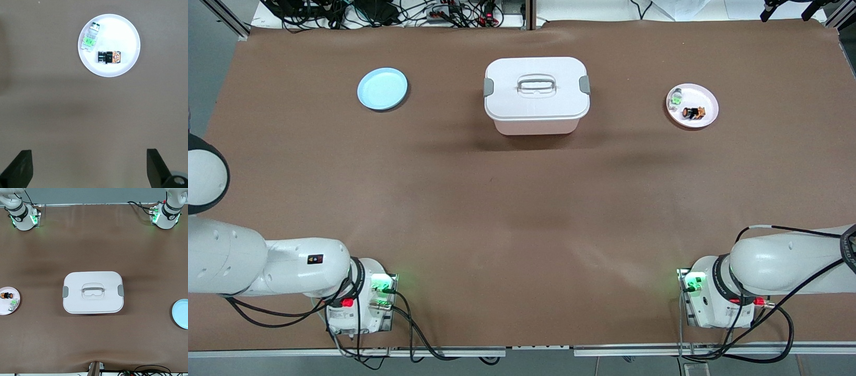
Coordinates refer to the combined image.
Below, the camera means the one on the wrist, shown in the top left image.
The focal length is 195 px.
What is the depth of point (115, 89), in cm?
61.2
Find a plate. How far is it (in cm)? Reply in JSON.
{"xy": [122, 31], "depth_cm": 57.9}
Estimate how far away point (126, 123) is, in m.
0.630
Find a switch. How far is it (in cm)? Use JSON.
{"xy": [110, 57], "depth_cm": 58.4}
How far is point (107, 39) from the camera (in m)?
0.585
